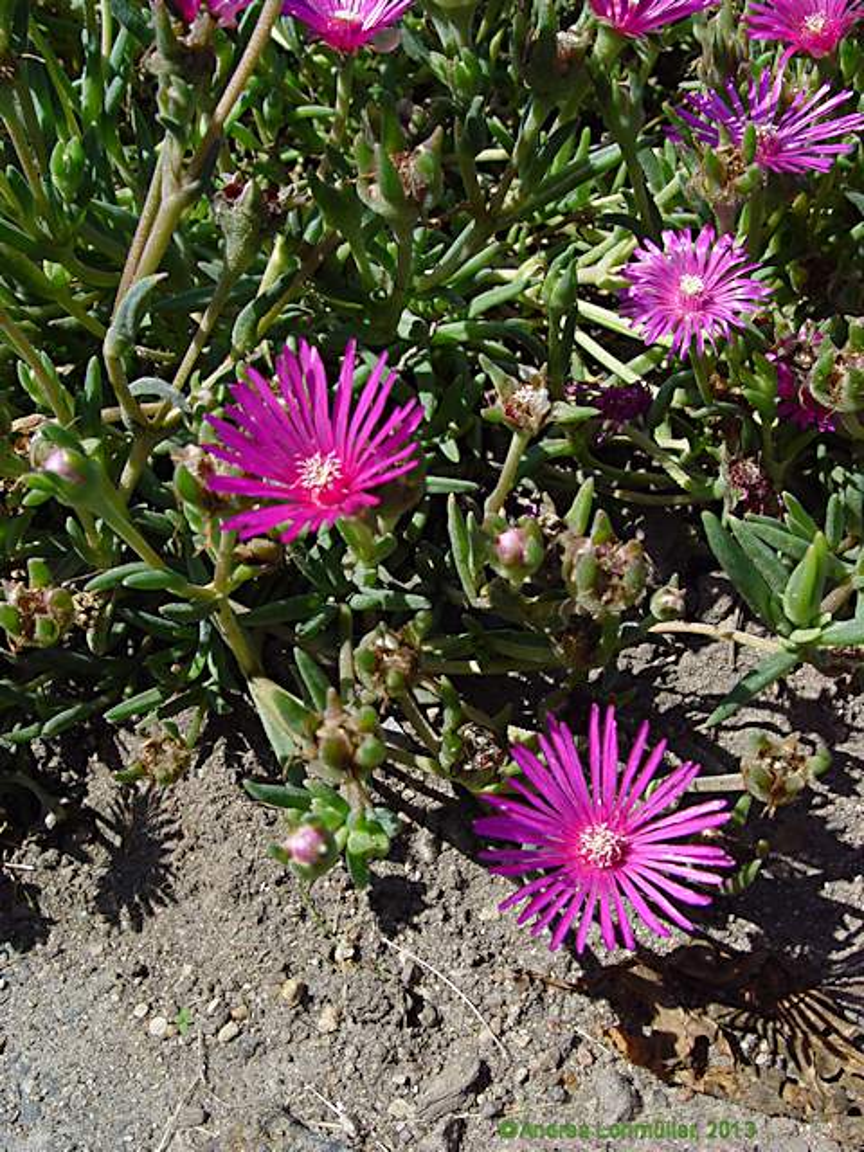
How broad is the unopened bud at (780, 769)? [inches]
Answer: Close to 0.5 in.
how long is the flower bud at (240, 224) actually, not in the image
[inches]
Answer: It's 0.6 in long.
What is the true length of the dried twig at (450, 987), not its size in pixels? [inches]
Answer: Probably 1.3 in.
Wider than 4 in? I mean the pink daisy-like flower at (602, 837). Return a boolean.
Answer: False
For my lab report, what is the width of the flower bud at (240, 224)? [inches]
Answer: About 0.3 in, judging by the image.
